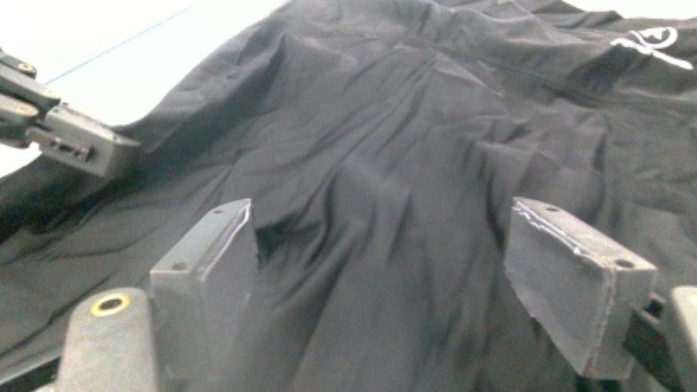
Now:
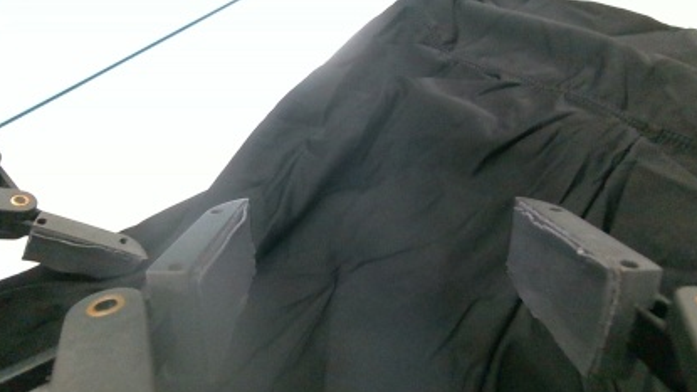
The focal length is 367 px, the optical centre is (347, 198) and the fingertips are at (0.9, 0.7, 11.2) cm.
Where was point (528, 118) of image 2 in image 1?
[376, 57]
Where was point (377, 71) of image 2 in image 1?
[276, 33]
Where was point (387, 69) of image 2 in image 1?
[284, 34]
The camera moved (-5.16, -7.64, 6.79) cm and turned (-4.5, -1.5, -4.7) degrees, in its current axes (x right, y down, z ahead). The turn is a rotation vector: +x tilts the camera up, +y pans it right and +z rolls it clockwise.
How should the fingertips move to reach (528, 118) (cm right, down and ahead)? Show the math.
In image 1: (376, 57)
Lens distortion: small
Corrected for the turn = (376, 57) rotated by (4.5, 1.5, 4.7) degrees = (400, 26)
Disparity in x = 400 - 528 = -128 px
Pixels from centre = 400 - 347 = 53 px
Depth = (focal length × move right - pixels from centre × move ahead) / disparity = (367 × (-5.16) - 53 × 6.79) / (-128) = (-1893.72 - 359.87) / (-128) = -2253.59 / (-128) = 17.6 cm
Right of the camera = (x - centre x) × depth / focal length = (528 - 347) × 17.6 / 367 = 8.7 cm
Down from the camera = (y - centre y) × depth / focal length = (118 - 198) × 17.6 / 367 = -3.8 cm
Offset = (right, down, depth) - fingertips = (8.7, -3.8, 17.6) - (0.9, 0.7, 11.2) = (7.8, -4.5, 6.4) cm
Would closing now pinch that exact spot? no
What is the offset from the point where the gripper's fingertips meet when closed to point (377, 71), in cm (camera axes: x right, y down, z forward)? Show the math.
In image 1: (276, 33)
Lens distortion: small
Corrected for the turn = (276, 33) rotated by (4.5, 1.5, 4.7) degrees = (299, -7)
Disparity in x = 299 - 377 = -78 px
Pixels from centre = 299 - 347 = -48 px
Depth = (focal length × move right - pixels from centre × move ahead) / disparity = (367 × (-5.16) - (-48) × 6.79) / (-78) = (-1893.72 - (-325.92)) / (-78) = -1567.8 / (-78) = 20.1 cm
Right of the camera = (x - centre x) × depth / focal length = (377 - 347) × 20.1 / 367 = 1.6 cm
Down from the camera = (y - centre y) × depth / focal length = (71 - 198) × 20.1 / 367 = -7.0 cm
Offset = (right, down, depth) - fingertips = (1.6, -7.0, 20.1) - (0.9, 0.7, 11.2) = (0.7, -7.7, 8.9) cm
Would closing now pinch that exact spot? no
